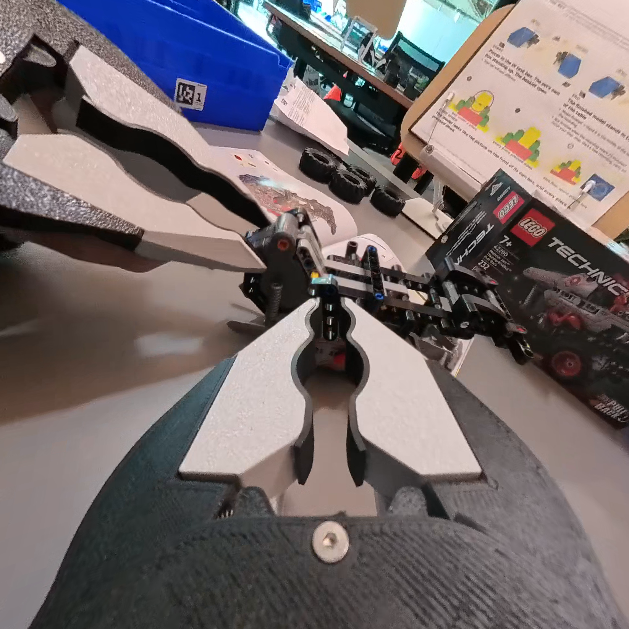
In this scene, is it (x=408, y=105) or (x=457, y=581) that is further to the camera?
(x=408, y=105)

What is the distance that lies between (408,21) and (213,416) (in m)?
6.718

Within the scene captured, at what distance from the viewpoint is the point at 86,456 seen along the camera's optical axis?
137 mm

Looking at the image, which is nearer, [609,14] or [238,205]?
[238,205]

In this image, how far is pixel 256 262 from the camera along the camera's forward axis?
0.537 feet

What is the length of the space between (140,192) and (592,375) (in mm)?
462

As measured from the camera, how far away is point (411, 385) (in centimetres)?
8.3

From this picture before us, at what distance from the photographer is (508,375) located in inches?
12.95

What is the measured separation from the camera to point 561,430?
0.298 metres

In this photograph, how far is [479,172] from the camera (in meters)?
0.440

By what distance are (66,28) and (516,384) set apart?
0.417 m

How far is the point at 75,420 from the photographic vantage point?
0.145 metres

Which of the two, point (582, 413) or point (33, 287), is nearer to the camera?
point (33, 287)

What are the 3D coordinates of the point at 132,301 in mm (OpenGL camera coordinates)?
(-113, 7, -201)

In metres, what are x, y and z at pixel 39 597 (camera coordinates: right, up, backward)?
(-0.093, -0.096, -0.105)

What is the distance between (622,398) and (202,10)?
79.8 cm

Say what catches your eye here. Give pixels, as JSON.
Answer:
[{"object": "model", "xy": [420, 294]}]

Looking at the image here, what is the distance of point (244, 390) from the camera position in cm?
8.4
